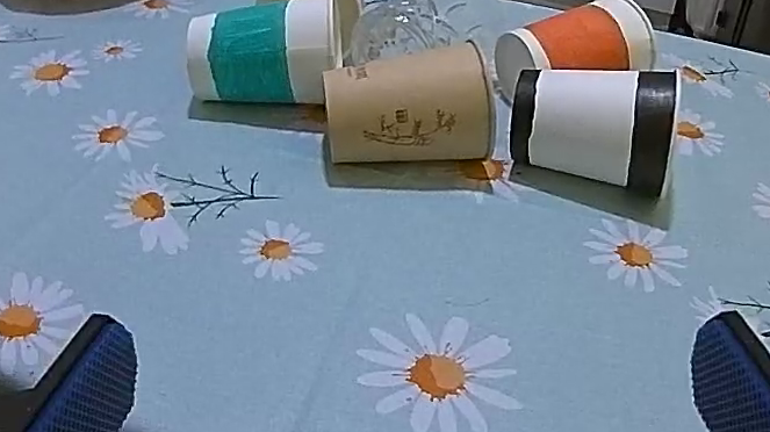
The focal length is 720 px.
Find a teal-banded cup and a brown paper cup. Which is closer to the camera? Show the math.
Teal-banded cup: pixel (272, 52), depth ≈ 41.1 cm
Brown paper cup: pixel (426, 105), depth ≈ 37.3 cm
Depths: 37.3 < 41.1
Answer: brown paper cup
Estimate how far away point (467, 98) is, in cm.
37.3
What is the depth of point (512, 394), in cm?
27.4
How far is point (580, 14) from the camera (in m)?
0.47
